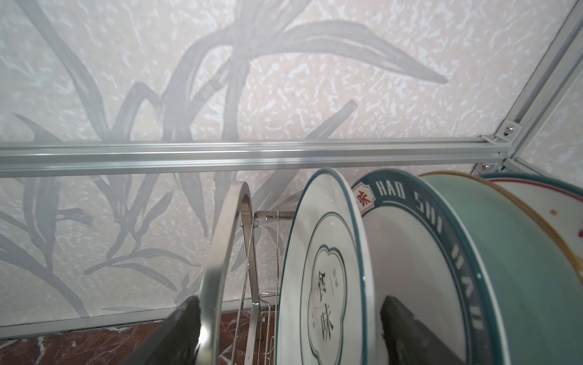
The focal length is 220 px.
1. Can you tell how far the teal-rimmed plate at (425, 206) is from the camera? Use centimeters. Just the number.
13.4
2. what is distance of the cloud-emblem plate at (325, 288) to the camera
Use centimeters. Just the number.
17.3
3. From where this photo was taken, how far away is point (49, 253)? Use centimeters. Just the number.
38.2
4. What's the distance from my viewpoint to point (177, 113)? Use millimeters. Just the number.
284
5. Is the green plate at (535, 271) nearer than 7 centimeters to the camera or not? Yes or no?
no
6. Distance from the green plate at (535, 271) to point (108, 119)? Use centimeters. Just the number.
40.9
